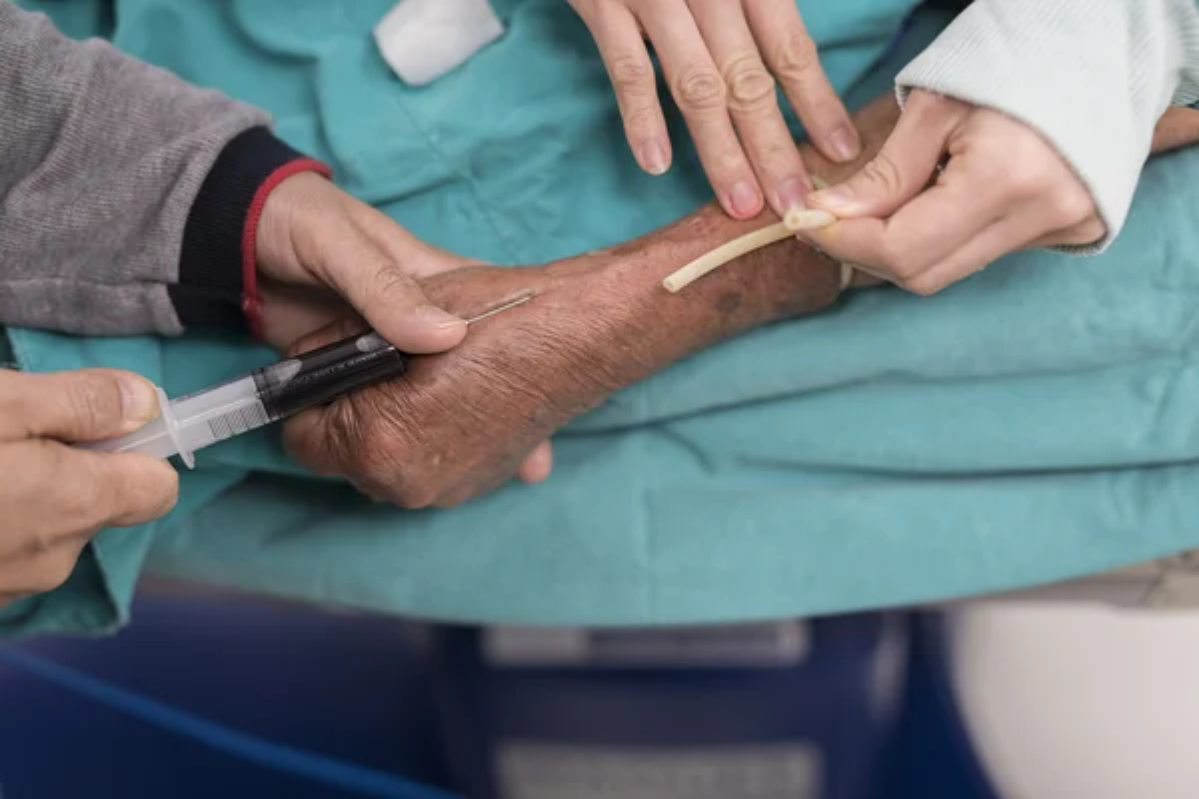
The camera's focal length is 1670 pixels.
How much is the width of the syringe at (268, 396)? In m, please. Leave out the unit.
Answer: 0.018
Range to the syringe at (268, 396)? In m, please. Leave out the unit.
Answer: 0.549
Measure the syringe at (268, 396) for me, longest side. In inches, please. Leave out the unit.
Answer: 6.1
